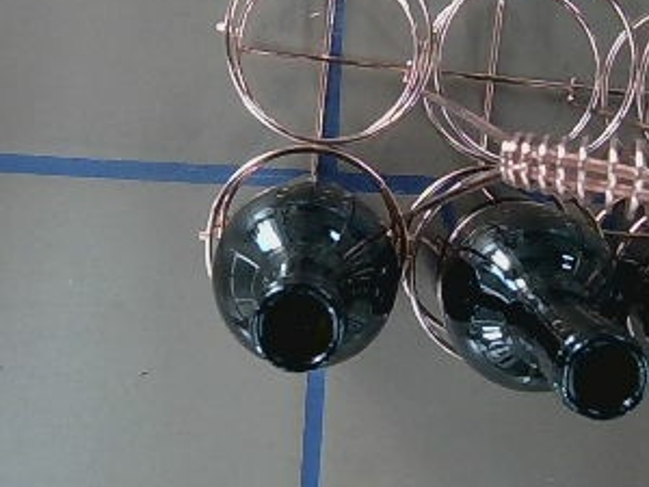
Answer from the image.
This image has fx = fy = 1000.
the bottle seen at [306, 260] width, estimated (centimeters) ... 7.1
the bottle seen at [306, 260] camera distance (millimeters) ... 346
